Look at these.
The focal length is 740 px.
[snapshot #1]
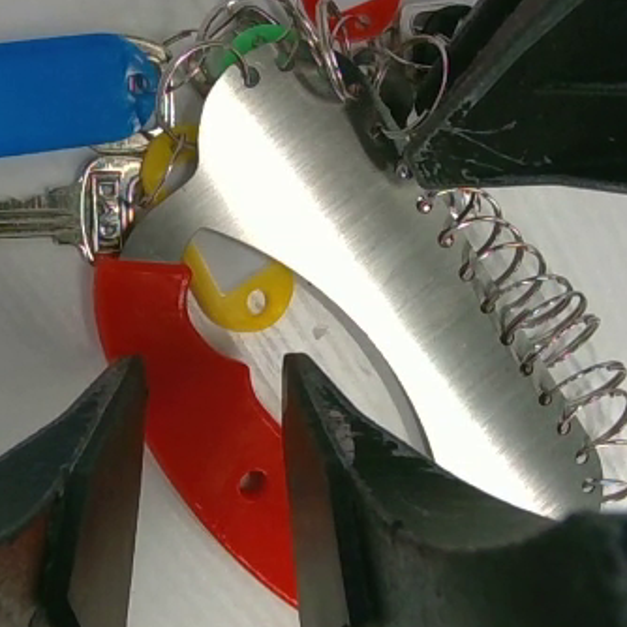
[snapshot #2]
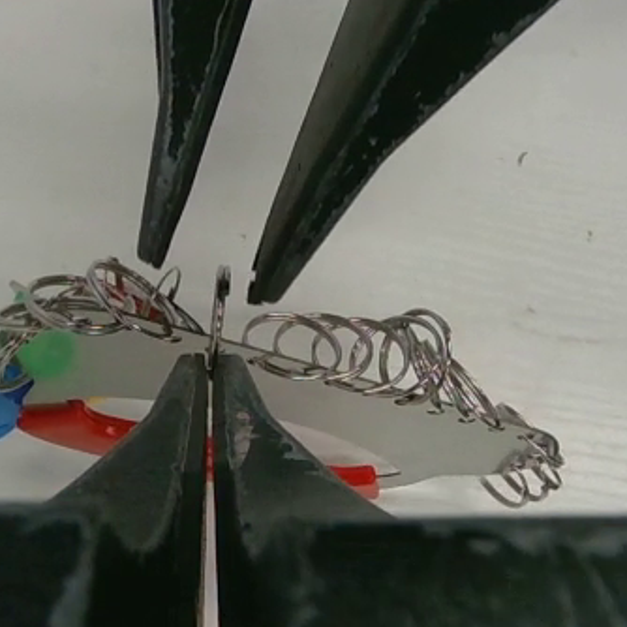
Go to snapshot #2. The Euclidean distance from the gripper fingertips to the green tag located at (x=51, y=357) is 37 mm.
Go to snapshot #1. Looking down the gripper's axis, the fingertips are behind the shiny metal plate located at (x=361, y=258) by 26 mm.
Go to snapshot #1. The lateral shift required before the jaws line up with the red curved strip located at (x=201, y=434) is 2 mm to the left.
